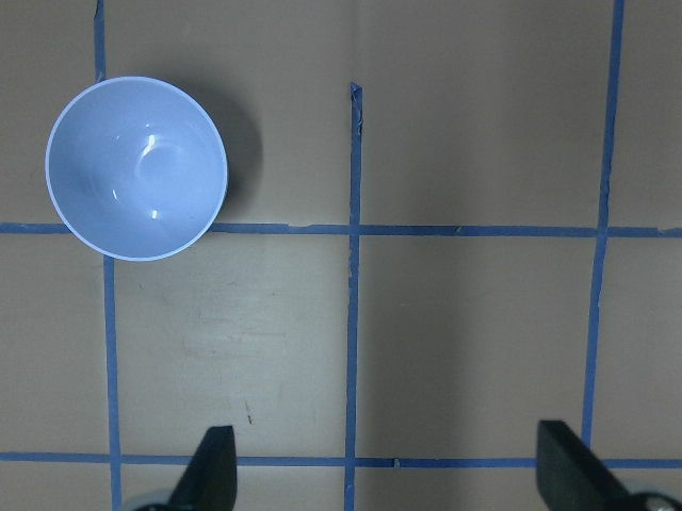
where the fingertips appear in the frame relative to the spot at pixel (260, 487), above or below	above
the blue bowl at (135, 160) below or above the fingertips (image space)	above
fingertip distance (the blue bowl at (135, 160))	38.9 centimeters
